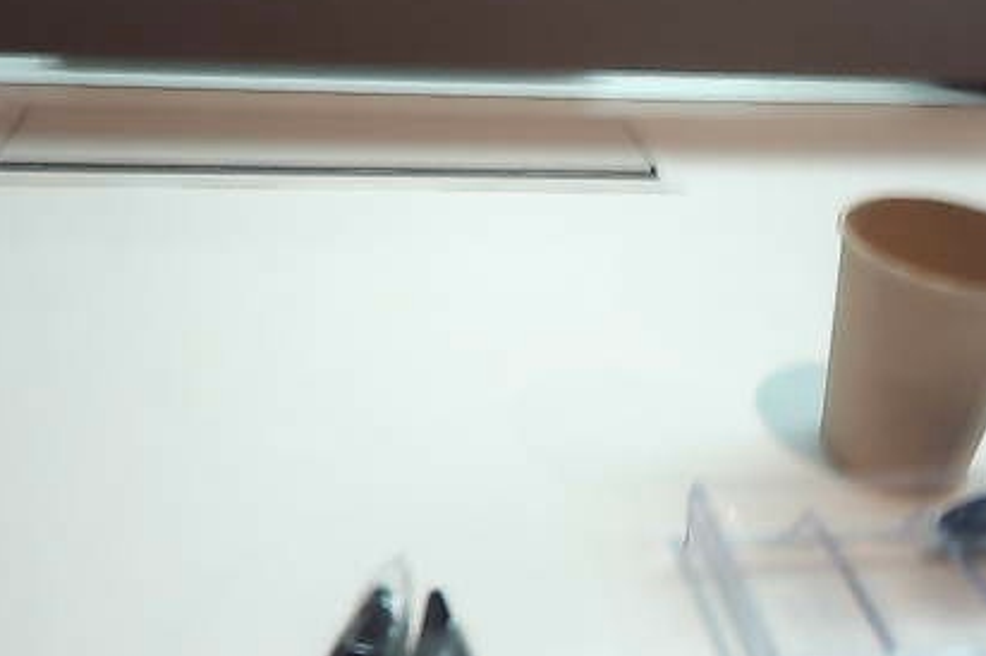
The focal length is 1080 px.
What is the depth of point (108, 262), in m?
0.502
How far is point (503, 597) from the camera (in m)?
0.332
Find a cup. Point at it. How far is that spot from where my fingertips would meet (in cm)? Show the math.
Where the fingertips would meet: pixel (402, 634), depth ≈ 9.5 cm
Cup: pixel (936, 343), depth ≈ 35.6 cm
Ahead = object depth − fingertip depth = 35.6 − 9.5 = 26.1 cm
Right of the fingertips ≈ 14.9 cm
Down from the fingertips ≈ 0.9 cm
Straight-line distance = √(ahead² + right² + down²) = √(26.1² + 14.9² + 0.9²) = 30.1 cm
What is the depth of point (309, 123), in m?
0.678
